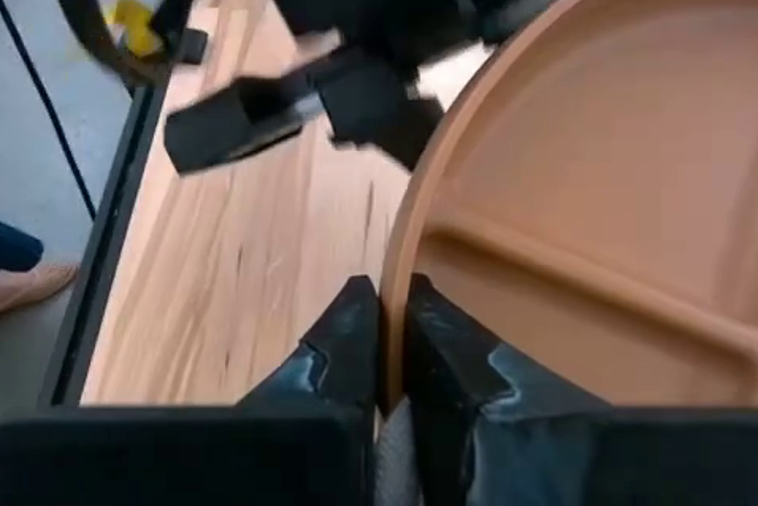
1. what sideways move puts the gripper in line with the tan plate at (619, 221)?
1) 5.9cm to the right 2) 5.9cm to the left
1) 5.9cm to the right
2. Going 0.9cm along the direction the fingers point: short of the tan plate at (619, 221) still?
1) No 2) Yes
2) Yes
